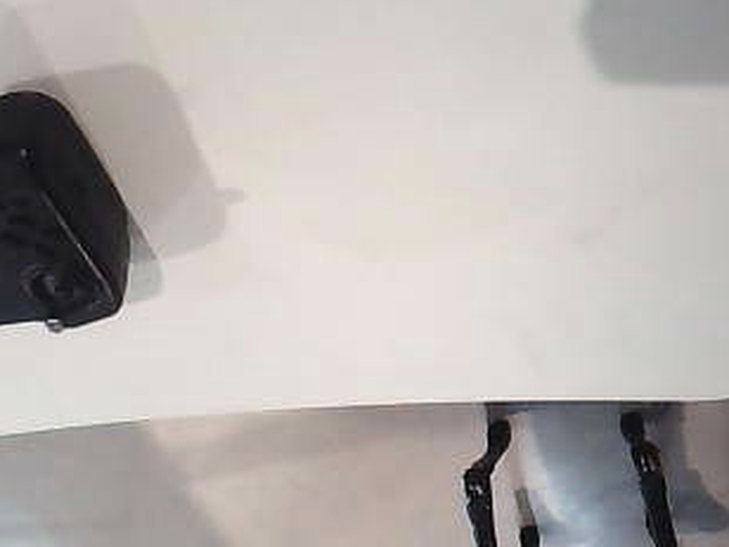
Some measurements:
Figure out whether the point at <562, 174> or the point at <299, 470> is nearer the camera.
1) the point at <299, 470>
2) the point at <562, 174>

2) the point at <562, 174>

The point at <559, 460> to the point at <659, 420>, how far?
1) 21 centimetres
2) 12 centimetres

1) 21 centimetres

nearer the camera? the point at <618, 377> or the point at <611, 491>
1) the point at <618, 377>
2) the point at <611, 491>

1) the point at <618, 377>

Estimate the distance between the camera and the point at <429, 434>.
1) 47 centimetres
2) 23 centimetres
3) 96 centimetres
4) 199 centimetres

4) 199 centimetres

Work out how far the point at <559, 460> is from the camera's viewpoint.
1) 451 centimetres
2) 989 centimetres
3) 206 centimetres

3) 206 centimetres

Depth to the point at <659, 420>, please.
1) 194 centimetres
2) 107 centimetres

1) 194 centimetres

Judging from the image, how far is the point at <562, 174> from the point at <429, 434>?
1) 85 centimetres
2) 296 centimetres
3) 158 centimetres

3) 158 centimetres

